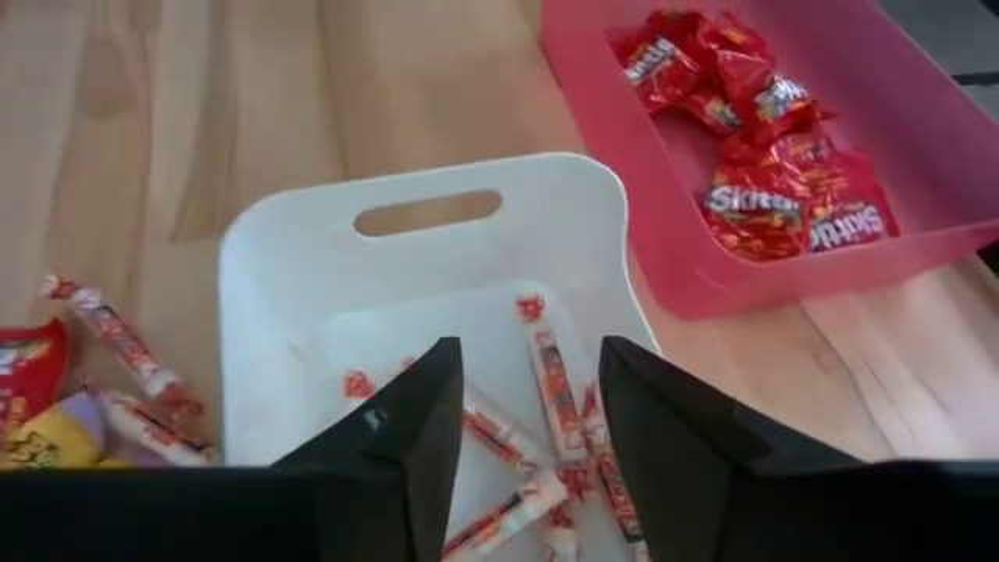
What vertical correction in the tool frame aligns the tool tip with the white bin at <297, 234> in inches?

Up: 0.3 inches

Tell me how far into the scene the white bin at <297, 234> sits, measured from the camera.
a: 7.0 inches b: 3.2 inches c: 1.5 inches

a

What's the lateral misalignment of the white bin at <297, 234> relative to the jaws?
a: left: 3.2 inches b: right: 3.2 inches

a

